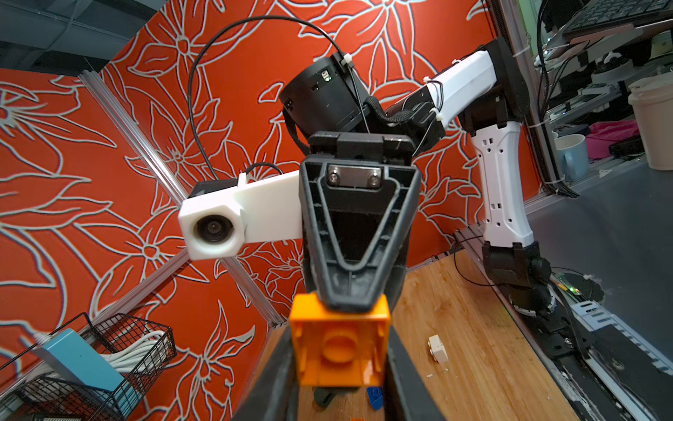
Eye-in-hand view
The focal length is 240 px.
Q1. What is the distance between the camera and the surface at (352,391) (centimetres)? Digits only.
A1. 6.3

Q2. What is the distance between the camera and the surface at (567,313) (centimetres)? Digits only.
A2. 40.0

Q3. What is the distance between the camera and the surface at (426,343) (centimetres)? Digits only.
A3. 50.2

